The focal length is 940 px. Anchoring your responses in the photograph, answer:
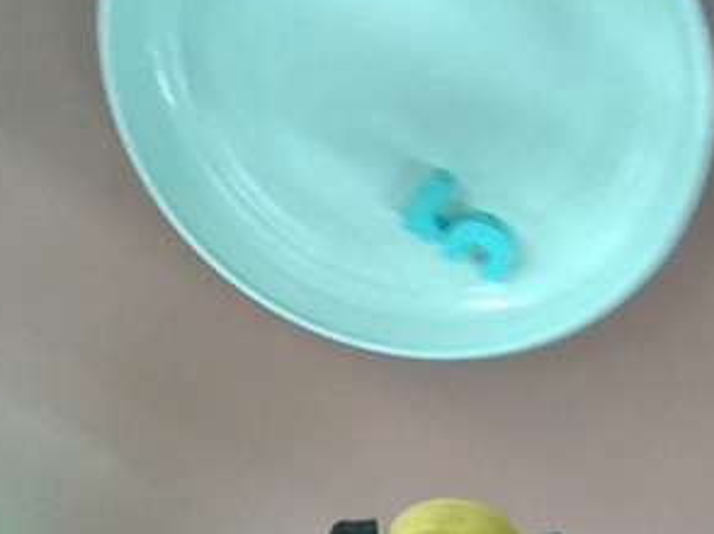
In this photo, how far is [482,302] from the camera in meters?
0.345

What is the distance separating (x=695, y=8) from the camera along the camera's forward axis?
0.829 feet

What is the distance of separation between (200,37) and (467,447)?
0.199 meters

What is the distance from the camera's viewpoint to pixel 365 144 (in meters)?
0.335

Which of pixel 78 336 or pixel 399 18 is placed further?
pixel 78 336

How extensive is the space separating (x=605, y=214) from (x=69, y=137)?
0.671ft

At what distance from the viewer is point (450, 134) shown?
12.72 inches

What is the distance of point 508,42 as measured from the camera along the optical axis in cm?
29.9

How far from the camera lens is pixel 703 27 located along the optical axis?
256 mm

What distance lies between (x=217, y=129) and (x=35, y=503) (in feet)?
0.834

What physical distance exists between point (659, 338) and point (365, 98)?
0.465 feet

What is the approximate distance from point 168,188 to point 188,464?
6.47 inches

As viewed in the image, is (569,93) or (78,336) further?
(78,336)

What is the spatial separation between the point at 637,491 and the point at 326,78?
215 mm

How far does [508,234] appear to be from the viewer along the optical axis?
0.332 meters

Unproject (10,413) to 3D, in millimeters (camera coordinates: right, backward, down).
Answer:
(-158, -472, 67)

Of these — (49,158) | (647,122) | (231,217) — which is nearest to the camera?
(647,122)

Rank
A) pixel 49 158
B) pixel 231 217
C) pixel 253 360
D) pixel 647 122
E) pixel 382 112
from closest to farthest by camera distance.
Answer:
pixel 647 122, pixel 382 112, pixel 231 217, pixel 49 158, pixel 253 360

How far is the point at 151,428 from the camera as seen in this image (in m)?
0.451

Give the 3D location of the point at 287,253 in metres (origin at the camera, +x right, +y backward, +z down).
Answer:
(-0.024, -0.359, -0.005)

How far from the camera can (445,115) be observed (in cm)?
32.0

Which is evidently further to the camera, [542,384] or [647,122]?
[542,384]

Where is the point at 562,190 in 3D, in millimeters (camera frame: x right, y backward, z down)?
(71, -320, -27)
